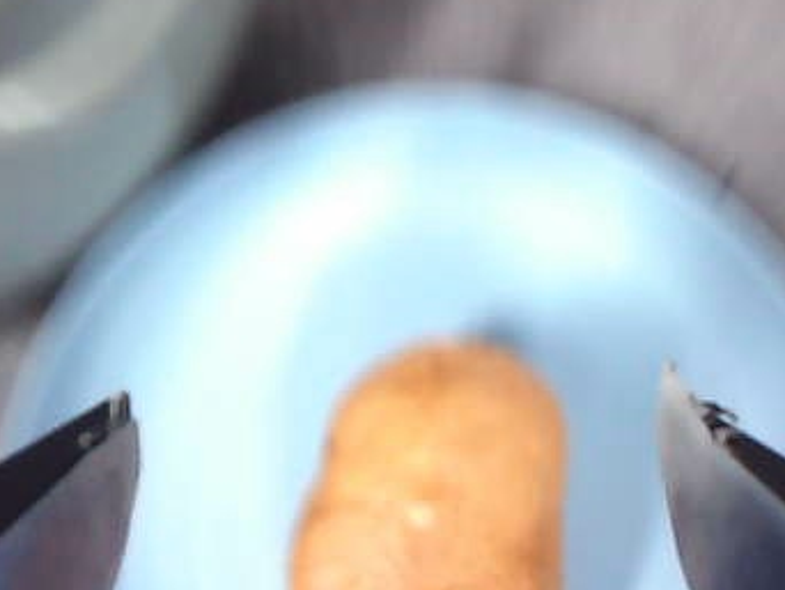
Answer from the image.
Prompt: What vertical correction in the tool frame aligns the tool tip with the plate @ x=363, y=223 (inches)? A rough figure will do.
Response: The up/down move of the end effector in its own frame that lines it up with the plate @ x=363, y=223 is 1 in down.

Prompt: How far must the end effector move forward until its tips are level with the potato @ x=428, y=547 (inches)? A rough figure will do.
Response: The along-axis distance from the fingertips to the potato @ x=428, y=547 works out to 2 in.

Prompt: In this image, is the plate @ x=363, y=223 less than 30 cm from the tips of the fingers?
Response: yes

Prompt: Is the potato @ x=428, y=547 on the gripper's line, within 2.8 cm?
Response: no

